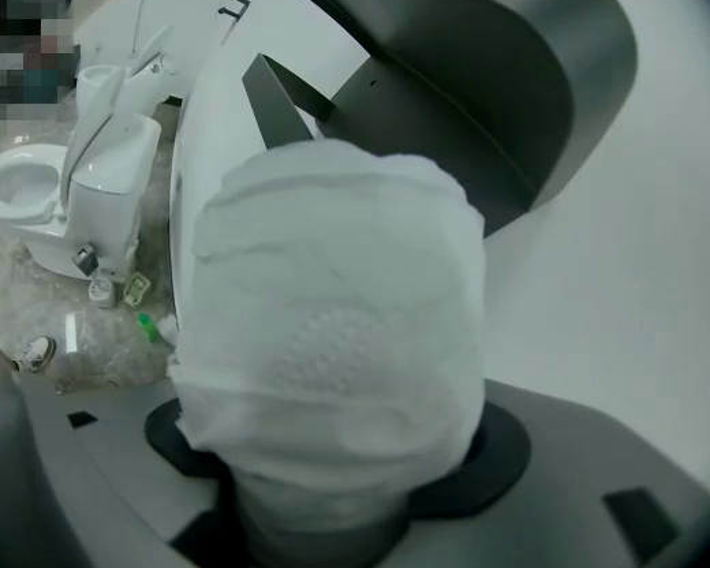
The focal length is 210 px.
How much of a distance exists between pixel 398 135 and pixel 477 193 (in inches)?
2.51

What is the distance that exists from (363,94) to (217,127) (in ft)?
1.506

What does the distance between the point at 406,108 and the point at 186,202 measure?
2.428ft

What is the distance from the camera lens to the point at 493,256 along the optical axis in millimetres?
96

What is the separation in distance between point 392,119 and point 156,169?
1557mm

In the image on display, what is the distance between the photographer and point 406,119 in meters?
0.110

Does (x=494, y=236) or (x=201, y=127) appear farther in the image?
(x=201, y=127)

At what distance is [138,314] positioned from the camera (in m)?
0.487

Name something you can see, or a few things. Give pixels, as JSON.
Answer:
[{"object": "new roll", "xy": [335, 328]}]

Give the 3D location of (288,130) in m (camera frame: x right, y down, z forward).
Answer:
(-0.029, -0.070, 0.076)

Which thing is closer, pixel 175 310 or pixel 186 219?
pixel 186 219

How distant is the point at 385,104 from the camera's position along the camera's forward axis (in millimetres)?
116

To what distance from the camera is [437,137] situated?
0.101m

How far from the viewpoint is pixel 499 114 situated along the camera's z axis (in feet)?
0.205

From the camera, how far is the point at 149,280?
0.677 metres

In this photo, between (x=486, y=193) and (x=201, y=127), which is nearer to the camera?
(x=486, y=193)

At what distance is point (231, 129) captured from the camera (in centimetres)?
29.0

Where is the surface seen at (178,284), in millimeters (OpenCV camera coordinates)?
(-681, 18, 633)
